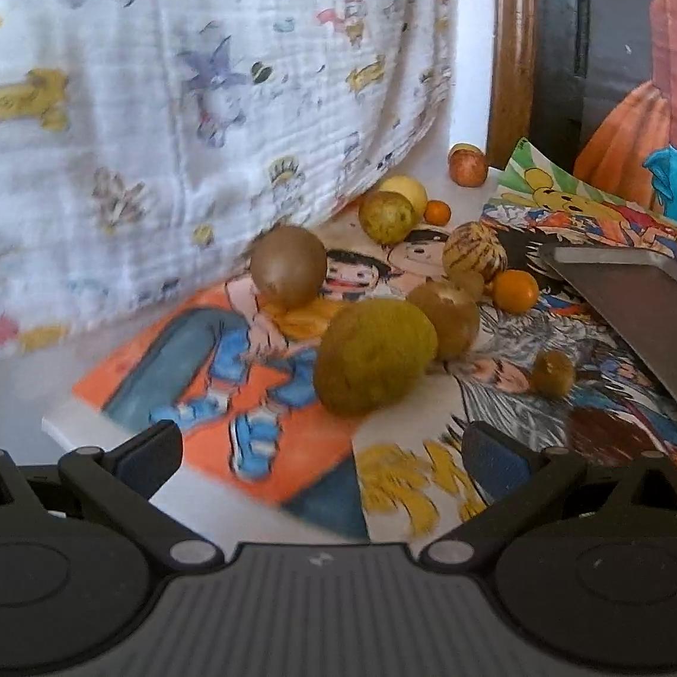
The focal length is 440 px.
Prompt: Is the reddish fruit near 468,165 farther from the camera than the striped fruit near 473,256, or is it the other way around?
Response: reddish fruit

Prompt: What width must the gripper clear to close on the big yellow-green fruit near 375,356 in cm?
Response: 6.0

Prompt: quick check: the big yellow-green fruit near 375,356 or the brown fruit near 444,319 closer to cam?
Response: big yellow-green fruit

Prompt: Of the cartoon poster and the tray, which has the smaller depth?
Response: cartoon poster

